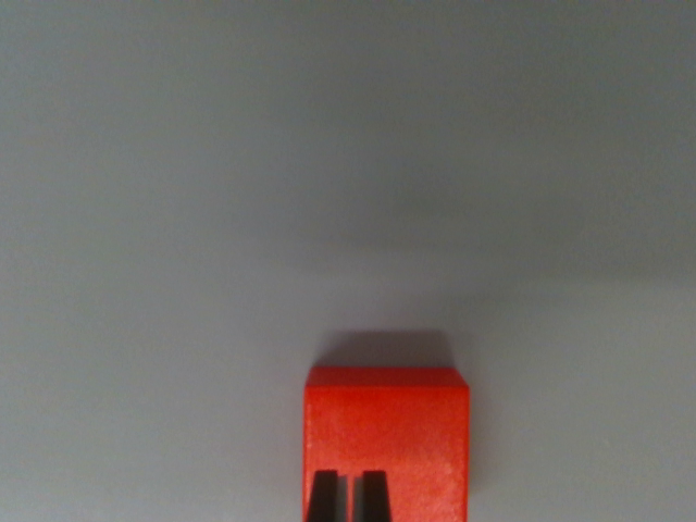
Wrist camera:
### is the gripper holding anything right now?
It doesn't look like it; the dark fingertips are close together over the red block with nothing visible between them.

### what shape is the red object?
It's a boxy block with a roughly square face.

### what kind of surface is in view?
plain, smooth grey surface

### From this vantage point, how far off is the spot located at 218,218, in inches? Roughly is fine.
7

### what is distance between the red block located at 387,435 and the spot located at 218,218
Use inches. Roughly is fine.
3

